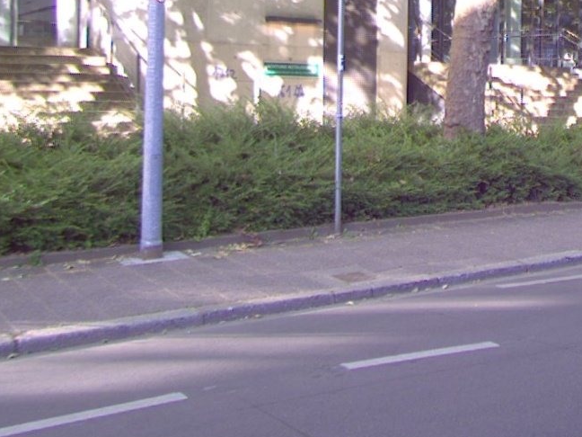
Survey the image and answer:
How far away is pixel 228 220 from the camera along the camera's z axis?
29.9ft

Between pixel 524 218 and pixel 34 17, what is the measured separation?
52.0 feet

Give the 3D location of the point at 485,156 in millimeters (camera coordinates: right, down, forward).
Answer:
(2397, -706, 10858)

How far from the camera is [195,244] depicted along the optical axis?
348 inches

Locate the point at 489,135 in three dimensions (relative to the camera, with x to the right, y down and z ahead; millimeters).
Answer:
(2501, -981, 11079)

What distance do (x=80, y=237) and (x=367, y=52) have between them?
11672mm

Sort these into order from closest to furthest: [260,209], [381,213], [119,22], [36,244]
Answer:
1. [36,244]
2. [260,209]
3. [381,213]
4. [119,22]

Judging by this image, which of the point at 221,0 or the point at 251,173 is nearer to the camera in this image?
the point at 251,173

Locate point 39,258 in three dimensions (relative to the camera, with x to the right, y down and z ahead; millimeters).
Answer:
(-2072, 289, 8171)

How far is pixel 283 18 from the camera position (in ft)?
58.4

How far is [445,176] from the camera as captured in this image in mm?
10483

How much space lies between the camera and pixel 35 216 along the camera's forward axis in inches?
328

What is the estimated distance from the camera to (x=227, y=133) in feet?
32.2

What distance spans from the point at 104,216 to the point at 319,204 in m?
2.15

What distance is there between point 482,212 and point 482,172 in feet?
1.54

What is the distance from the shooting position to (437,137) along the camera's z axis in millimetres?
11051

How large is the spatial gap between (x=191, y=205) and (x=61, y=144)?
1478 mm

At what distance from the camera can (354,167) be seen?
33.0ft

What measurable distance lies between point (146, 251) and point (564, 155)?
20.0 ft

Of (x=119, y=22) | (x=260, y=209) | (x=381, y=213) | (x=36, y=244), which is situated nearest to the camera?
(x=36, y=244)

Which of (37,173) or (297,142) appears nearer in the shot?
(37,173)

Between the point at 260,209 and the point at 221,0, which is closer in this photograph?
the point at 260,209

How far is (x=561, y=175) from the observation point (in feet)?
37.0
